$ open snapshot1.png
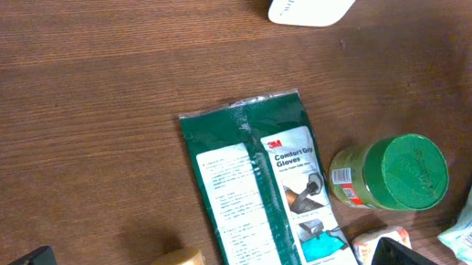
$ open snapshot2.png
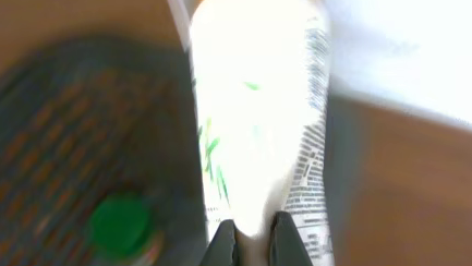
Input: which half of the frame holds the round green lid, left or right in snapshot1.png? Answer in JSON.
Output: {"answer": "right"}
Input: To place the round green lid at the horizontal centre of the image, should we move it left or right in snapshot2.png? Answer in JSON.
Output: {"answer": "right"}
